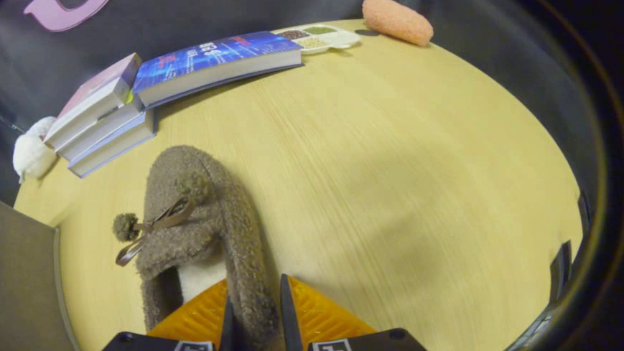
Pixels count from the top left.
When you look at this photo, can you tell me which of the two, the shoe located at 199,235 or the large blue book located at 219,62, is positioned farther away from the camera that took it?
the large blue book
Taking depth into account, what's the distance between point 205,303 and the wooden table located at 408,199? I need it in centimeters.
19.3 centimeters
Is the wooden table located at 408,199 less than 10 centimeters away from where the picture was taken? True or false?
false
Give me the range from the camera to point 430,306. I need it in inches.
5.9 inches
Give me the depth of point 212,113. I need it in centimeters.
30.9 centimeters
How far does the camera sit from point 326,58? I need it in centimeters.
38.7 centimeters
